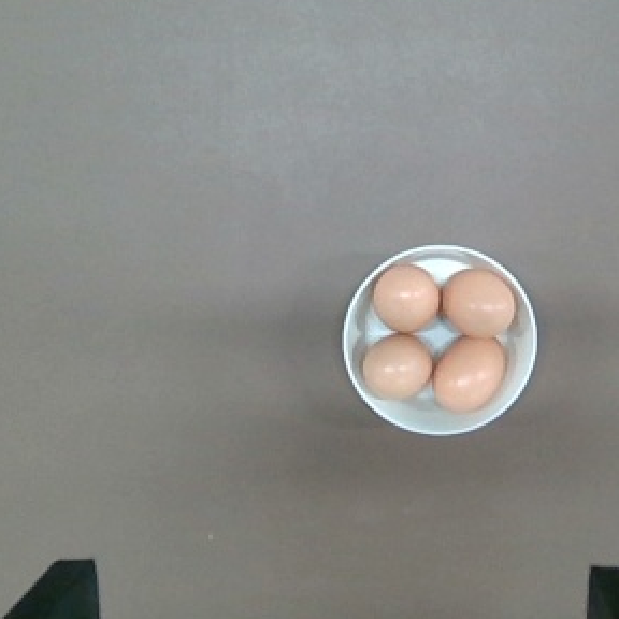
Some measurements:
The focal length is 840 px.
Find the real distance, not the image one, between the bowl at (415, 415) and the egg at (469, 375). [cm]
About 4.4 cm
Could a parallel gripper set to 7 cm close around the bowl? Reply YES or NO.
NO
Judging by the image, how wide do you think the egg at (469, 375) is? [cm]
About 4.5 cm
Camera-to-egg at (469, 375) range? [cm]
About 51.8 cm
